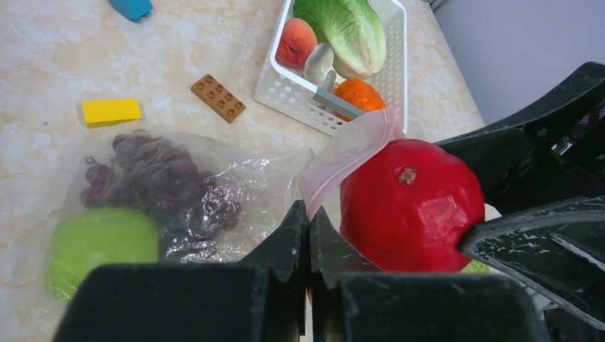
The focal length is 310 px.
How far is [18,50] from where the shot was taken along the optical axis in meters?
0.304

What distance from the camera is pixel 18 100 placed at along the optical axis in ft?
0.948

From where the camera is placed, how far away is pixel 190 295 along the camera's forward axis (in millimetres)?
32

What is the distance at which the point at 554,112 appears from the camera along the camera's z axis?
175 mm

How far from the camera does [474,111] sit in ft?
2.364

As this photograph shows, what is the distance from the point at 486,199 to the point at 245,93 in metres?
0.322

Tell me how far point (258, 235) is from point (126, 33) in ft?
0.946

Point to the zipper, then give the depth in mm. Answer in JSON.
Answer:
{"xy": [345, 169], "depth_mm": 139}

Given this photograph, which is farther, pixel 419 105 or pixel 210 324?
pixel 419 105

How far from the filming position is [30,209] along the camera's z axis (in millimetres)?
264

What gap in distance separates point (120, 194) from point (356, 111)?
0.275 m

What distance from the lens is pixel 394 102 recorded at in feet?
1.541

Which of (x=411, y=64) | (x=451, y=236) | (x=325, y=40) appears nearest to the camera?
(x=451, y=236)

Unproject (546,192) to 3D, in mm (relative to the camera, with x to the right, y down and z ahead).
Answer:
(143, 13, 182)

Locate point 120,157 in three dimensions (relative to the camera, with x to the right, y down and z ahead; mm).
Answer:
(-184, -14, 301)

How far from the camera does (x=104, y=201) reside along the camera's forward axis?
10.89 inches

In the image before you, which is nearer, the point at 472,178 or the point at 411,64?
the point at 472,178

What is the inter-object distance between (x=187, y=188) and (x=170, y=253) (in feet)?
0.209
